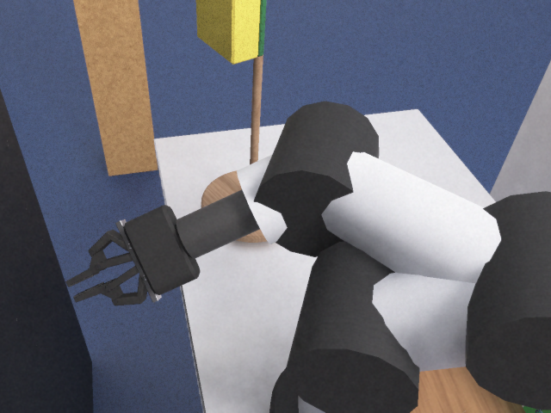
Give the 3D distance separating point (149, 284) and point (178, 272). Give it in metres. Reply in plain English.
Measured in 3D, the distance from point (149, 284) to point (178, 272) is 0.03 m.
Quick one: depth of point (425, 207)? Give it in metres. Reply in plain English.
From the look of it, point (425, 207) is 0.41 m from the camera.
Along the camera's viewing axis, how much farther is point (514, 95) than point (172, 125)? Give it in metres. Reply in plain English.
The distance from the camera to point (514, 95) exceeds that to point (172, 125) by 0.33 m.
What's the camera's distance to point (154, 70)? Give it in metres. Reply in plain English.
From the look of it, point (154, 70) is 2.44 m from the camera.
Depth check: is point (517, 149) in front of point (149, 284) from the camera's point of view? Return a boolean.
false
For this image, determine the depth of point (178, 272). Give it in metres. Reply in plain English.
Seen from the camera, point (178, 272) lies at a depth of 0.51 m.
